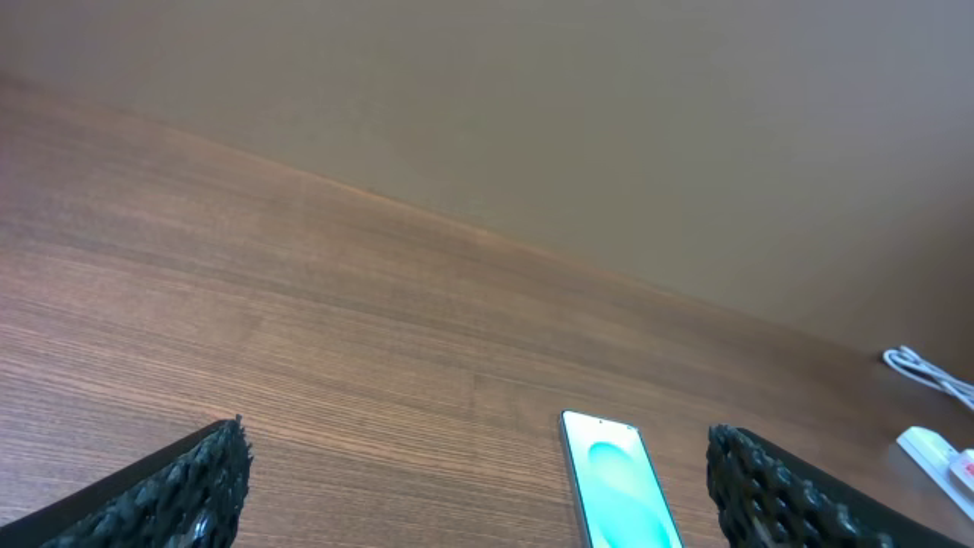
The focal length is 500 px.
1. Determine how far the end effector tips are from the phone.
27.2 cm
